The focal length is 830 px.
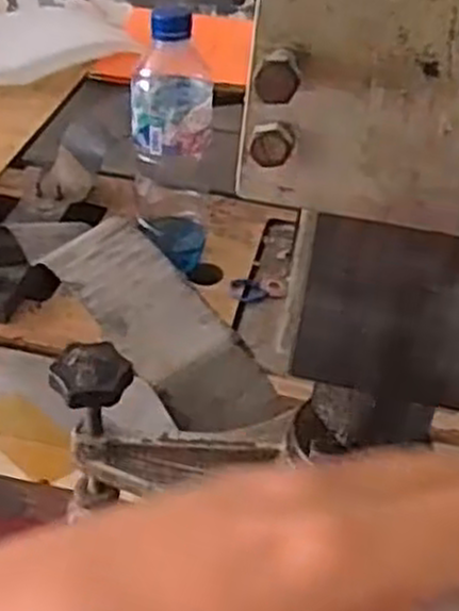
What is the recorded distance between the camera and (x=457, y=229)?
0.830 ft

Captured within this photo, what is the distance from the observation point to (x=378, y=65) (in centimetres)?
22.7

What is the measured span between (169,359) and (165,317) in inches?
1.36

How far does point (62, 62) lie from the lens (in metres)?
1.08

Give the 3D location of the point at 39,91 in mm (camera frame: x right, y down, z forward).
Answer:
(-240, -270, 1035)

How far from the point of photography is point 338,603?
0.17 metres

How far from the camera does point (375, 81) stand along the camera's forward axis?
0.23 m

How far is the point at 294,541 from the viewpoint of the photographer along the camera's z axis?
0.17 metres

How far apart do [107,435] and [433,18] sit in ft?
0.78

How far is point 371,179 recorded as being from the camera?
247mm

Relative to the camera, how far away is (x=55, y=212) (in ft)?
2.59

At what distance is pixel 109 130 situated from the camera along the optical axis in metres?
0.77

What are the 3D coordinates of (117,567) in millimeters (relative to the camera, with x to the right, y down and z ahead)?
(-25, 58, 179)

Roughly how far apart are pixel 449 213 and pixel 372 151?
3.1cm

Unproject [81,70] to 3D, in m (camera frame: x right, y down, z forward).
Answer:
(-0.192, -0.303, 1.066)
